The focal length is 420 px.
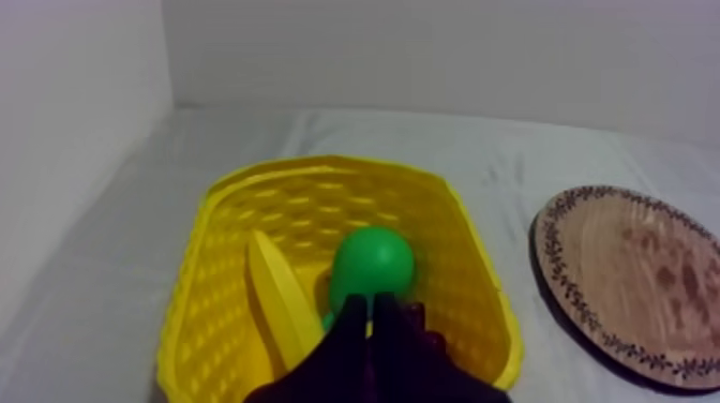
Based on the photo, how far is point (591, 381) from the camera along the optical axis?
26.8 cm

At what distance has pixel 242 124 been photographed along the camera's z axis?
63.8 cm

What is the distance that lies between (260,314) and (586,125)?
645 mm

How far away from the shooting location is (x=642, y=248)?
38.6cm

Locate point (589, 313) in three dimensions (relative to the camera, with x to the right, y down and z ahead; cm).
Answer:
(20.4, 9.6, 31.8)

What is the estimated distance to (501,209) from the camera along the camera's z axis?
1.484ft

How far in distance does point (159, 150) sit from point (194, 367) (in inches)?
17.73

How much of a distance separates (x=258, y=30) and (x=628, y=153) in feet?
2.131

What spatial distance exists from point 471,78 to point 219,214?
508mm

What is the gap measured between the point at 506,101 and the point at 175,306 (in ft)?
2.028

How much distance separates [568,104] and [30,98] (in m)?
0.790

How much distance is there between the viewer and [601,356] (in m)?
0.288

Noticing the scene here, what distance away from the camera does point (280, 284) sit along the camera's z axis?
0.291m

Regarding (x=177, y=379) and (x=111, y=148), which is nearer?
(x=177, y=379)

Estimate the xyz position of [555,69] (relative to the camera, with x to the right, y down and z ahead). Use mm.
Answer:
(332, -231, 620)

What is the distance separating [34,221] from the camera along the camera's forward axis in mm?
346

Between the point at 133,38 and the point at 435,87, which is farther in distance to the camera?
the point at 435,87

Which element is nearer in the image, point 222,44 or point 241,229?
point 241,229

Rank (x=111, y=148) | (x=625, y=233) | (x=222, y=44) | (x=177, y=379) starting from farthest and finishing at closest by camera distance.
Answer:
(x=222, y=44) → (x=111, y=148) → (x=625, y=233) → (x=177, y=379)

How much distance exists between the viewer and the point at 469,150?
566mm

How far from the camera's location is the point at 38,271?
0.346m

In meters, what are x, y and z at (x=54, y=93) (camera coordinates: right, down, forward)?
(-0.350, -0.128, 0.367)

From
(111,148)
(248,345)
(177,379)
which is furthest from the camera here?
(111,148)
